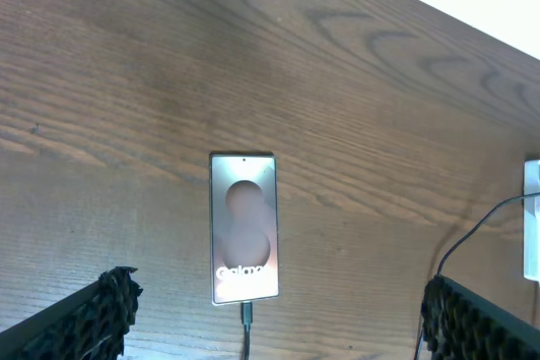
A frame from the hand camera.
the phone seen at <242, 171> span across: 7.7 centimeters
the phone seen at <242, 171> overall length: 16.5 centimeters
